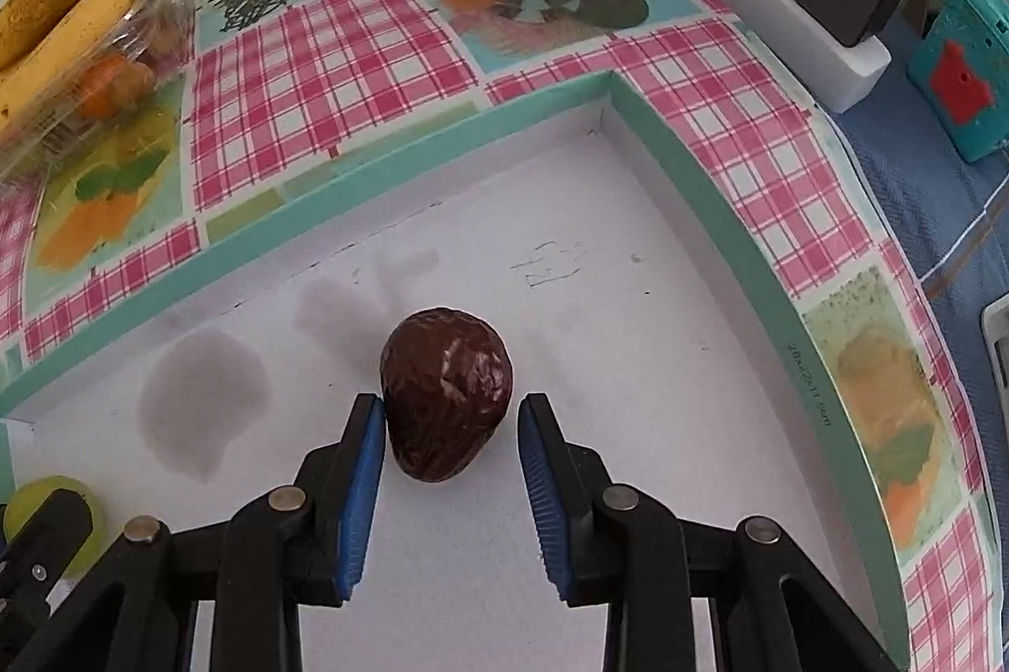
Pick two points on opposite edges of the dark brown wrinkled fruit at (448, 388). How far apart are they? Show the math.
True span ≈ 4.2 cm
Endpoints: (436, 308), (461, 471)
Span in the image = sqrt((461 - 436)^2 + (471 - 308)^2) = 165 px
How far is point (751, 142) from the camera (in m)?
0.15
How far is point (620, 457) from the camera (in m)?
0.13
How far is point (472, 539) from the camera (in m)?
0.12
